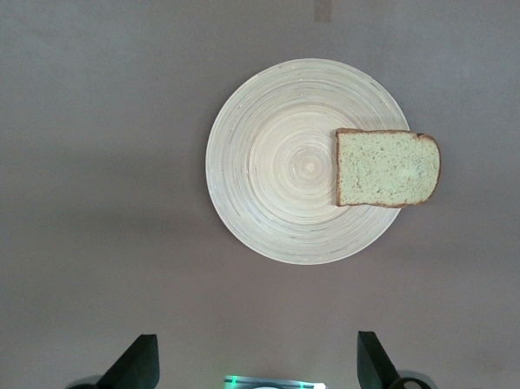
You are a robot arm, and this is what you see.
gripper needs to back off from the bread — up or down in the frame?
=> Down
Say right or left: where is the bread relative to the gripper jaws in the photo?
=> Right
The plate seen at (271, 148) is fixed in place; which horizontal direction should the bread be shifted to reach it?
=> Left
Would advancing the gripper 800 mm along its pointing direction leave the fingertips short of the point level with the plate seen at (271, 148)? (yes/no)
=> No
So if the arm pushes the gripper 600 mm forward, do the fingertips end up past the bread or not? (yes/no)
=> Yes
